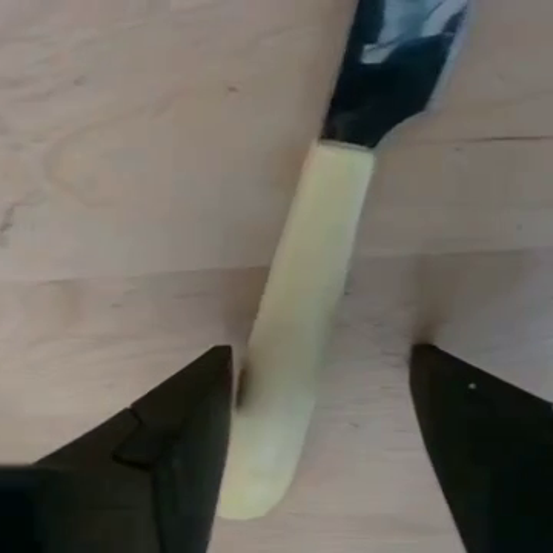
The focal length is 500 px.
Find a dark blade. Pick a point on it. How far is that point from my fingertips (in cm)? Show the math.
Where the fingertips would meet: pixel (320, 363), depth ≈ 10.9 cm
Dark blade: pixel (404, 36), depth ≈ 6.4 cm
Forward = object depth - fingertip depth = 6.4 - 10.9 = -4.5 cm
Right of the fingertips ≈ 0.7 cm
Down from the fingertips ≈ -5.0 cm
Total distance = √(forward² + right² + down²) = √((-4.5)² + 0.7² + (-5.0)²) = 6.8 cm
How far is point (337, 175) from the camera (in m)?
0.076
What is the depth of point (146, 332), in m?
0.111
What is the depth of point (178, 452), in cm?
6.6
